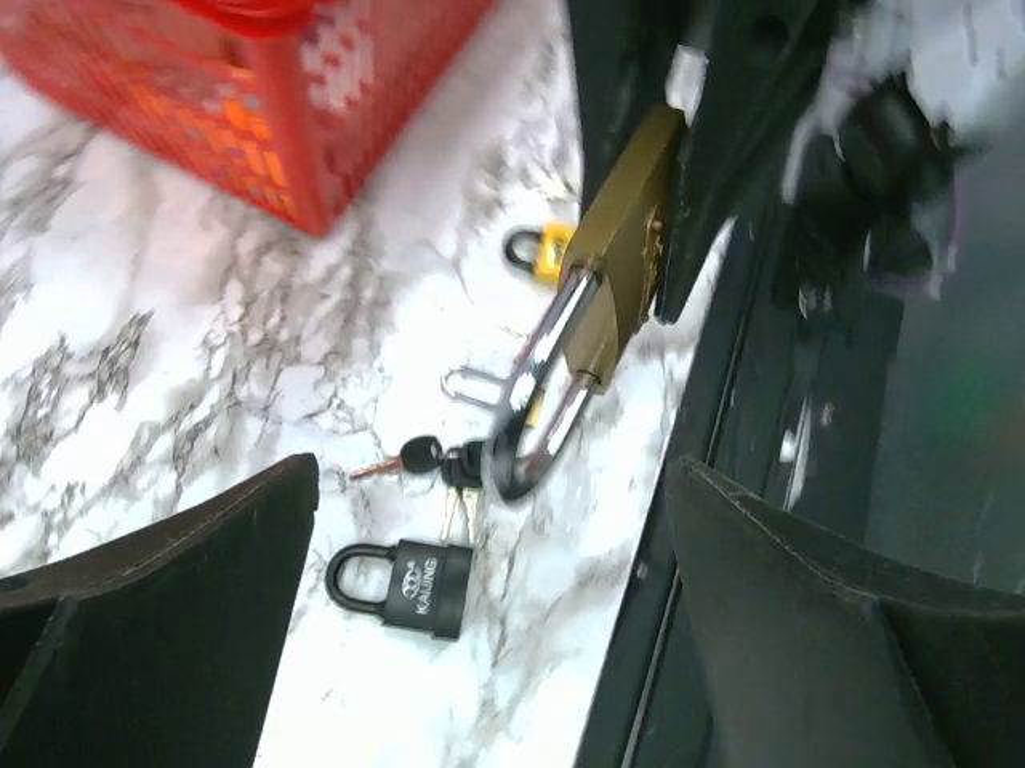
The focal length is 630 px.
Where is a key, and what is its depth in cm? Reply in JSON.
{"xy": [422, 455], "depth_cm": 42.3}
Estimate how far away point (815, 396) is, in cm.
49.1
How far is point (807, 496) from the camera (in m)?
0.462
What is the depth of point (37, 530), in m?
0.380
